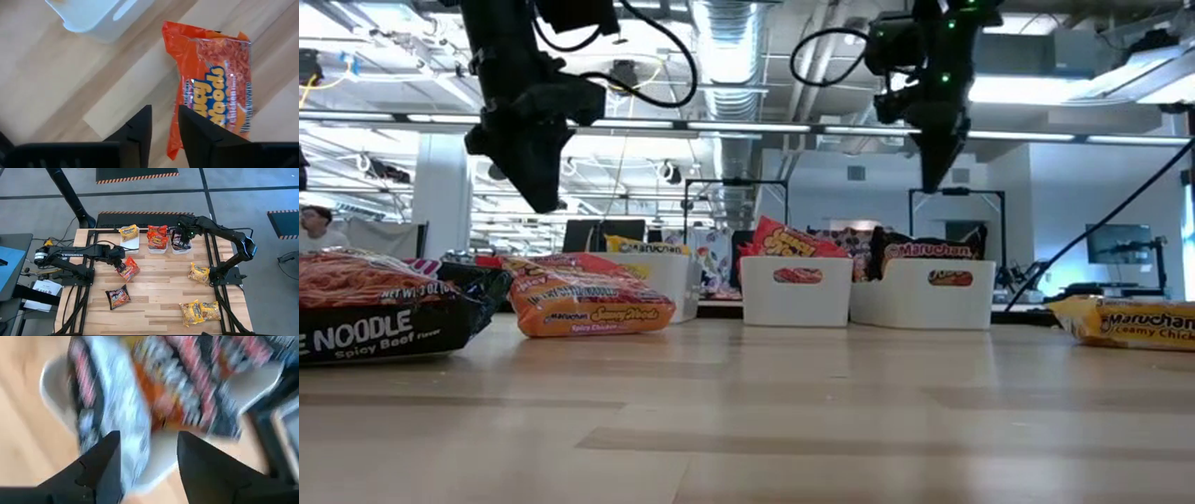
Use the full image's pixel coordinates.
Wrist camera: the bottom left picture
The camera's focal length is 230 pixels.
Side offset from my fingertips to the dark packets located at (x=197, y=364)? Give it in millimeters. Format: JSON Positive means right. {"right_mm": 49}
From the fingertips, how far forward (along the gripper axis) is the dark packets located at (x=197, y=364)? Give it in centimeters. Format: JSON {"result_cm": 10.0}
